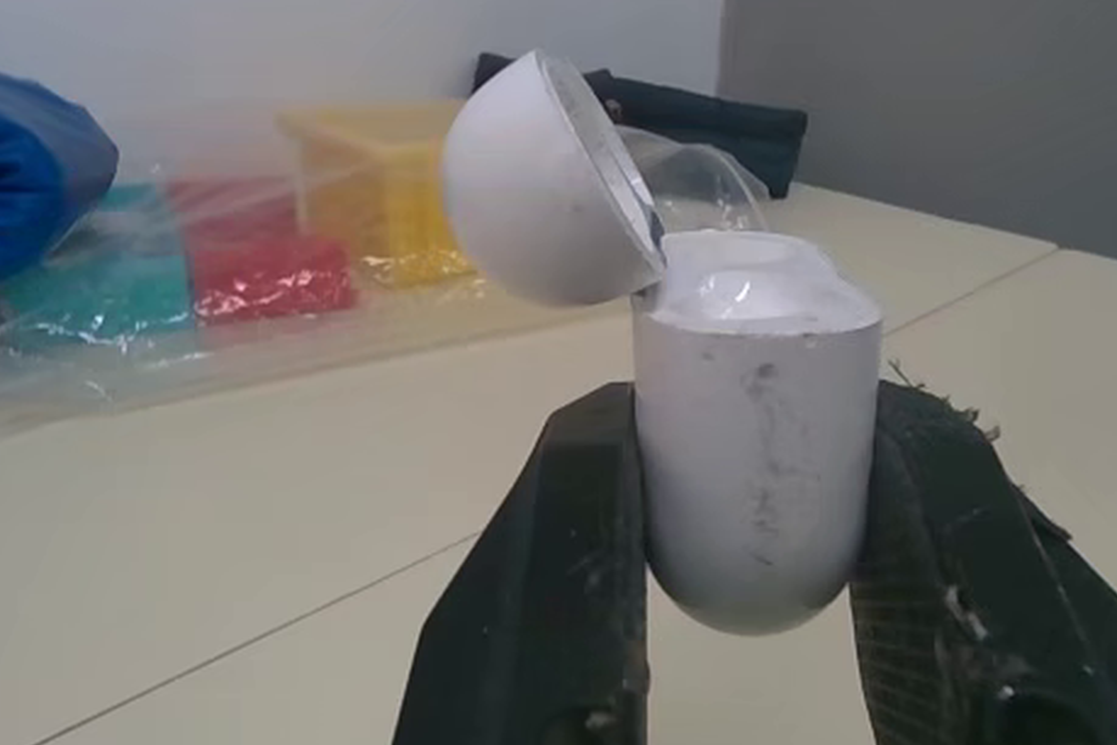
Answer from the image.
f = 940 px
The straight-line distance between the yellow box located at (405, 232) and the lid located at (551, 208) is 0.42 m.
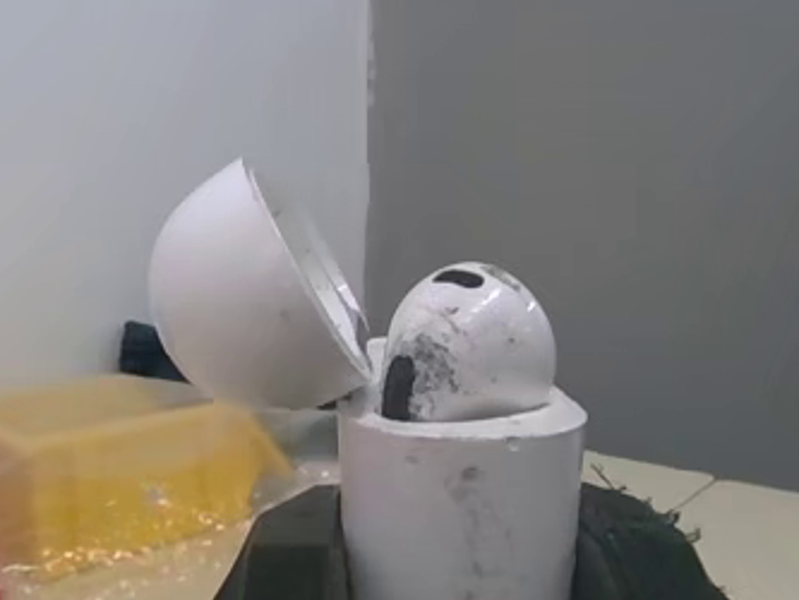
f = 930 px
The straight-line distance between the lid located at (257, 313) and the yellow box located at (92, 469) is 0.45 m.
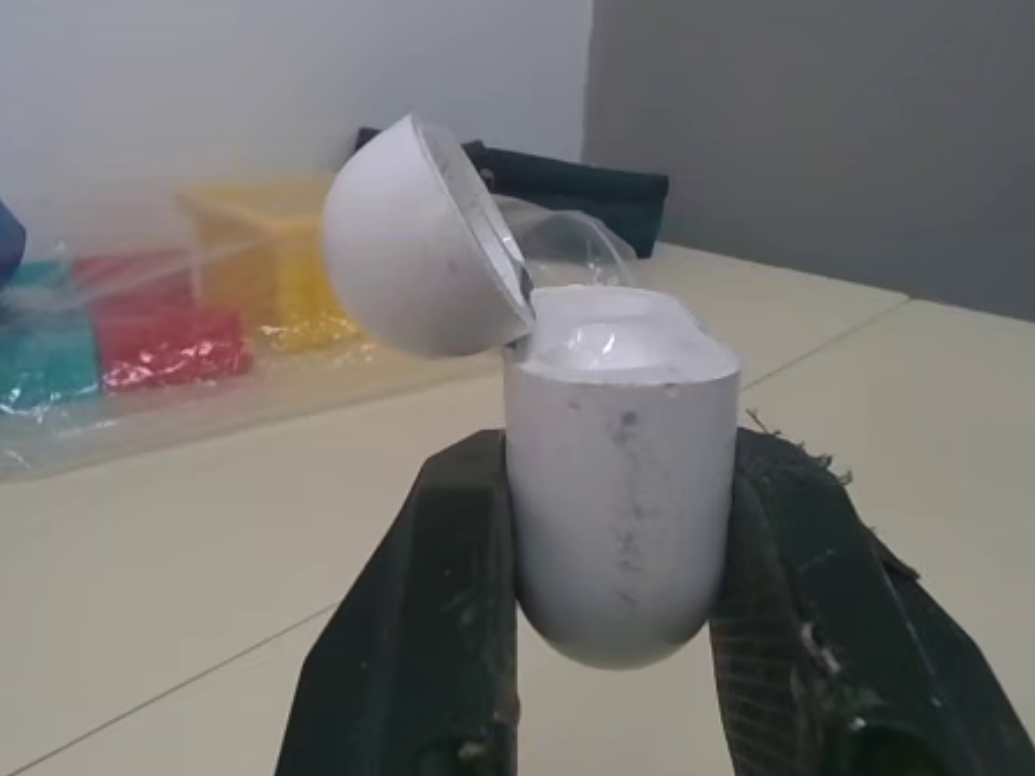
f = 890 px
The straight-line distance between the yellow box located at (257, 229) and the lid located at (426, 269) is 0.47 m.
